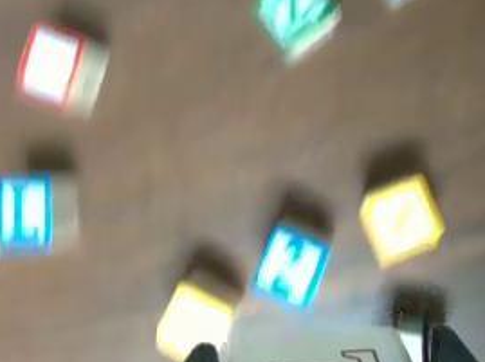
Query: Let me know whether the blue cube at [291, 269] exceeds 54mm in width. (Y/N)
Result: N
Query: Can you estimate how far the blue cube at [291, 269] is from the yellow cube at [399, 209]? Tell me briefly.
Result: Close to 59mm.
